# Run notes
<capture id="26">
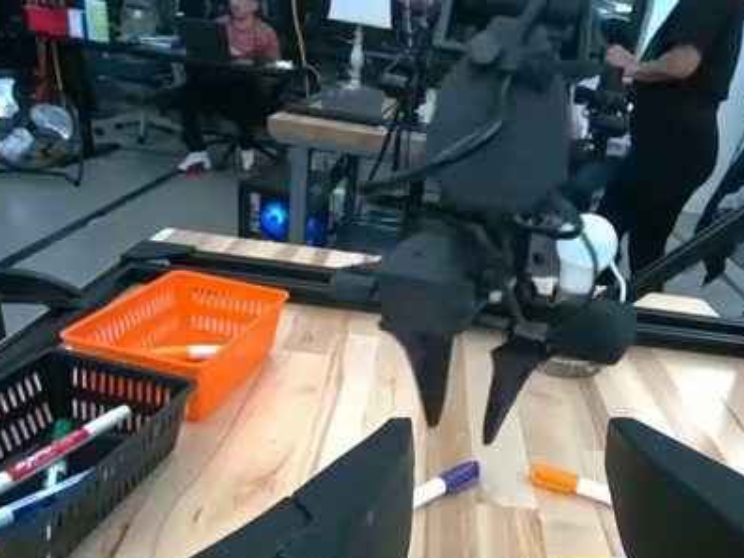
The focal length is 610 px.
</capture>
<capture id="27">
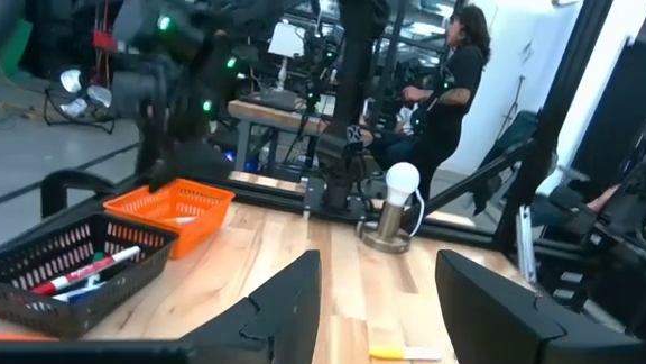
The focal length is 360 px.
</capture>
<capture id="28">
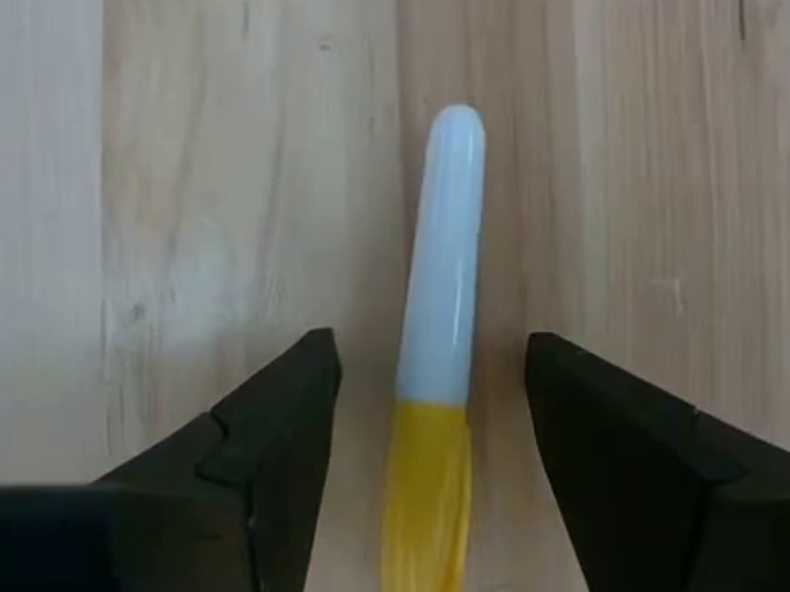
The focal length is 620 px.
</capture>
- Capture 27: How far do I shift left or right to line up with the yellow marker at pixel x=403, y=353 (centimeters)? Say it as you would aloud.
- Right: five centimetres.
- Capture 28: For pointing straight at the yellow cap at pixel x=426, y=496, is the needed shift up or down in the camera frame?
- Down.
